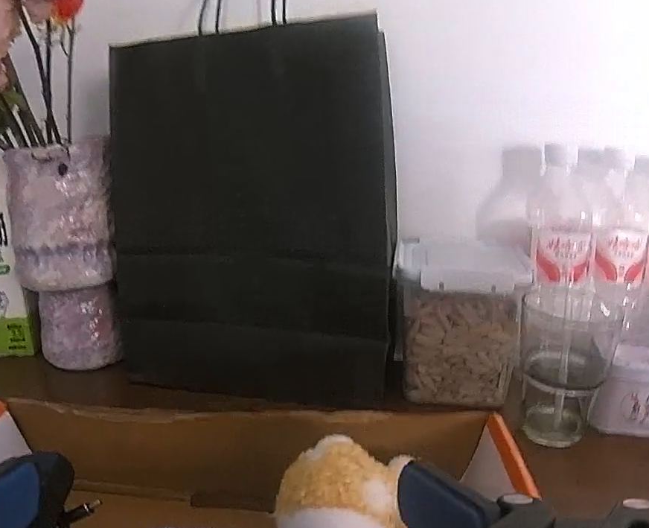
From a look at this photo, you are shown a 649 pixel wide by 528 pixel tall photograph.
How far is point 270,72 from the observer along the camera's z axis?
437 millimetres

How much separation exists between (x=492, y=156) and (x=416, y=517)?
45.8 centimetres

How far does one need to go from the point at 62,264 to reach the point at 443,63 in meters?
0.419

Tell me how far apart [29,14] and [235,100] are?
196mm

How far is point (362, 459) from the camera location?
267 millimetres

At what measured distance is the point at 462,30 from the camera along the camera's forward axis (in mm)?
493

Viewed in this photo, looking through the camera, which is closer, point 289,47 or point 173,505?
point 173,505

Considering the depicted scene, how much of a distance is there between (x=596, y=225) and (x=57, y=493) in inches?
19.05

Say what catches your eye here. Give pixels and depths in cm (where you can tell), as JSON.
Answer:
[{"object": "glass", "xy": [560, 376]}, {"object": "yellow-and-white plush toy", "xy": [336, 509], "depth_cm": 24.1}]

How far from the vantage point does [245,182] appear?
46.0 cm

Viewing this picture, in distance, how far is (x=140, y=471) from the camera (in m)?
0.337

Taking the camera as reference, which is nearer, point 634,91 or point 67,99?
point 634,91

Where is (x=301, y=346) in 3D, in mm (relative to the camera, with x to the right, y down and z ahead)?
(-19, 71, 477)

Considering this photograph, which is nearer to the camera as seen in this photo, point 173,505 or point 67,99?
point 173,505

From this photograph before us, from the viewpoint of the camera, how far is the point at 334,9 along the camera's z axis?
1.672 ft

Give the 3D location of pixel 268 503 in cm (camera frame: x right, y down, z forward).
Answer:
(-3.3, 15.4, 33.4)

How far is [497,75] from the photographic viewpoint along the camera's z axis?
0.497 meters

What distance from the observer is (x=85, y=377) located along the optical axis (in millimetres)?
525
